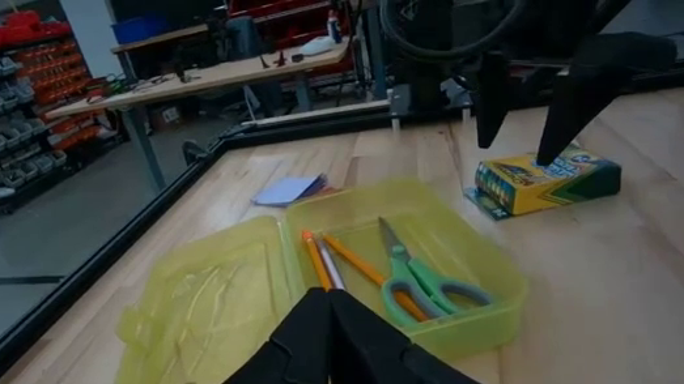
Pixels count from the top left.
what's the side-to-side gap from the fingers to the yellow case seen at <475, 252> -> right by 5.1 inches
Quick check: fingertips to the yellow case seen at <475, 252>, along the approach axis, how far? -> about 8.1 inches
